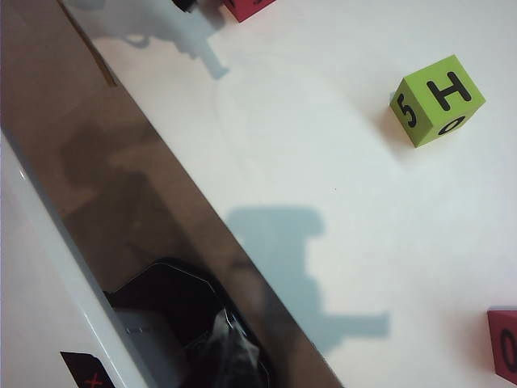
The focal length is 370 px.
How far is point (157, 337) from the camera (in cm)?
79.5
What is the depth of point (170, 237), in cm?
112.2
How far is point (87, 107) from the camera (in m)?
1.25
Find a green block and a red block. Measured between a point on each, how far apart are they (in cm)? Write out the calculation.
Green block: pixel (435, 100), depth ≈ 31.2 cm
Red block: pixel (502, 321), depth ≈ 29.2 cm
Offset across the image ≈ 18.5 cm
Depth offset = 31.2 - 29.2 = 2.0 cm
Distance = √(offset across the image² + depth offset²) = √(18.5² + 2.0²) = 18.6 cm
